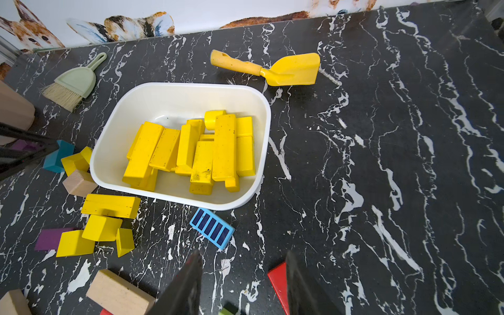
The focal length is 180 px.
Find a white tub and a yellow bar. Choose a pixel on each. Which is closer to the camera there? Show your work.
White tub: pixel (165, 104), depth ≈ 31.1 cm
Yellow bar: pixel (163, 160), depth ≈ 25.1 cm
Compare the depths: 25.1 < 31.1
Closer to the camera: yellow bar
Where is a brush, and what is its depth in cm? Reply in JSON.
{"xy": [72, 87], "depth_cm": 40.6}
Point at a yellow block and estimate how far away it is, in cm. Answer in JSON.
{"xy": [74, 245], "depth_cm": 24.4}
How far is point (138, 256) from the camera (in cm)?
25.4
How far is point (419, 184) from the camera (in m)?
0.23
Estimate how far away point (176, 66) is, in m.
0.39
